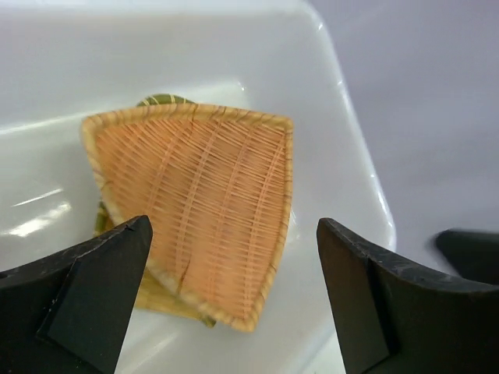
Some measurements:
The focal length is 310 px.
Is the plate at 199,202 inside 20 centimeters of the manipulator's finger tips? yes
